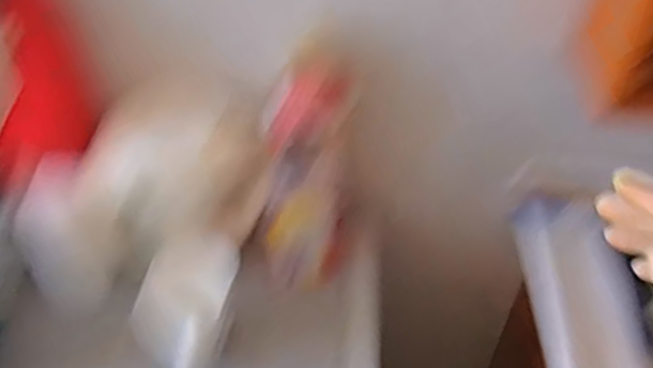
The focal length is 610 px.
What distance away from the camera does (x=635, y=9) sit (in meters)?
0.51

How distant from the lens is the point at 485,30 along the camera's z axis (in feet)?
2.44

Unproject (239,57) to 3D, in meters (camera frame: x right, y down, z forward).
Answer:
(-0.091, -0.132, 0.641)

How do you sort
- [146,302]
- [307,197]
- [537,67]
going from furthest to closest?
[537,67] → [307,197] → [146,302]

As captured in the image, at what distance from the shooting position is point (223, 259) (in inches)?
23.77

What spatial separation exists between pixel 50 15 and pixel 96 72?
0.216ft

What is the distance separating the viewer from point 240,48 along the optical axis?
0.64m

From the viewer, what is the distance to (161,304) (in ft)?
1.89

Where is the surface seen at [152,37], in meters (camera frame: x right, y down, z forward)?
(-0.176, -0.148, 0.620)

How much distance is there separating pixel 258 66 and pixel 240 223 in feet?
0.54

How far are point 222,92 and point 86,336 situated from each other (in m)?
0.30

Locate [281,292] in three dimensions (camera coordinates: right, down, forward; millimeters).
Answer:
(-50, 119, 673)

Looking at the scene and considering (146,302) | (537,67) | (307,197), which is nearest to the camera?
(146,302)

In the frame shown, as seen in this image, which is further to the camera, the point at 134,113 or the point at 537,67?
the point at 537,67

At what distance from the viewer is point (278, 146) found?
2.035 feet

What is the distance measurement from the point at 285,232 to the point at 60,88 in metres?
0.27

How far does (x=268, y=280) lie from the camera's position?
0.67 meters

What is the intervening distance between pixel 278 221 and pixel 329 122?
0.12 meters

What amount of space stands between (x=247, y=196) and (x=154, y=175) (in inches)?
3.97

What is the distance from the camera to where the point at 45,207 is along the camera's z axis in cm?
62.8

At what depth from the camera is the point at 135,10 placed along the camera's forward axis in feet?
1.99

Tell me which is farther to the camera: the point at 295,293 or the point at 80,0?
the point at 295,293

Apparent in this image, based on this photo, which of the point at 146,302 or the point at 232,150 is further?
the point at 232,150
